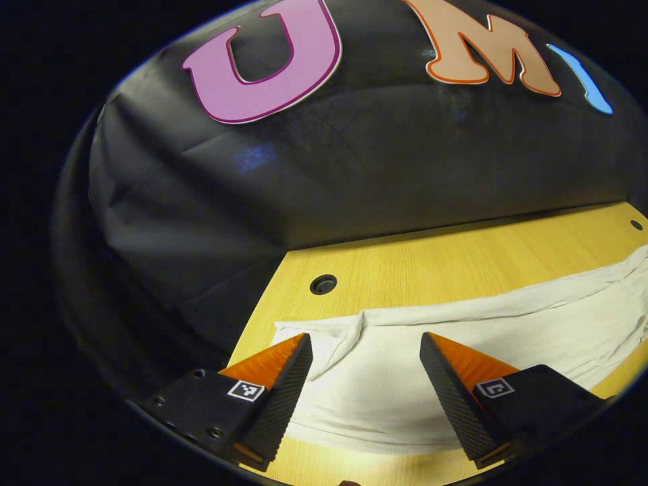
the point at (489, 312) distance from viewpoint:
200 millimetres.
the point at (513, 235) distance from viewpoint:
298 millimetres.
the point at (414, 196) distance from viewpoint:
344 millimetres.
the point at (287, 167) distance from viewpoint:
350 millimetres.
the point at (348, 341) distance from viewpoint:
255 millimetres.
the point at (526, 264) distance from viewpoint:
234 millimetres.
